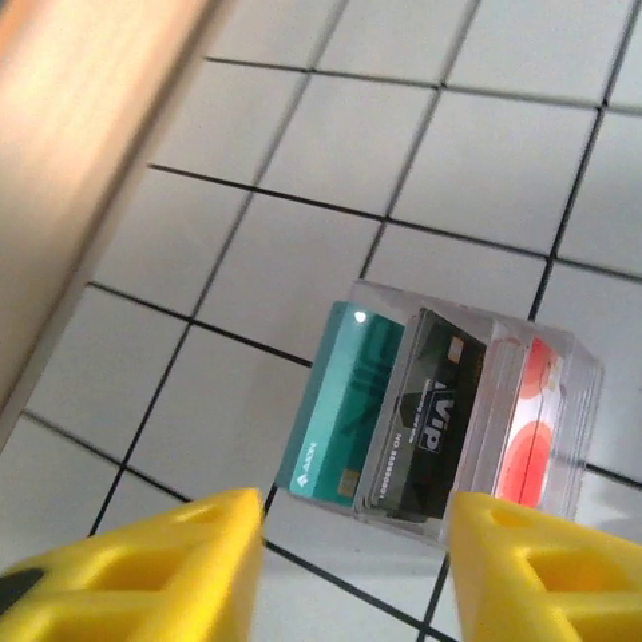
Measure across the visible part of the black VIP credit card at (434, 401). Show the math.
Actual size ~ 8.7 cm
Endpoints: (404, 517), (455, 326)
Size in pixels = sqrt((455 - 404)**2 + (517 - 326)**2) = 198 px
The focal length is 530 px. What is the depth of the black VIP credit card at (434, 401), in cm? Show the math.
Distance = focal length * actual size / size in pixels = 530 * 8.7 / 198 = 23.3 cm
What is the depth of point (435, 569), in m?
0.258
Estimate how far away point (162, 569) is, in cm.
7.1
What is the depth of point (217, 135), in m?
0.389
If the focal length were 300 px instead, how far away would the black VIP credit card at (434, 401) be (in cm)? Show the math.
Distance = focal length * actual size / size in pixels = 300 * 8.7 / 198 = 13.2 cm
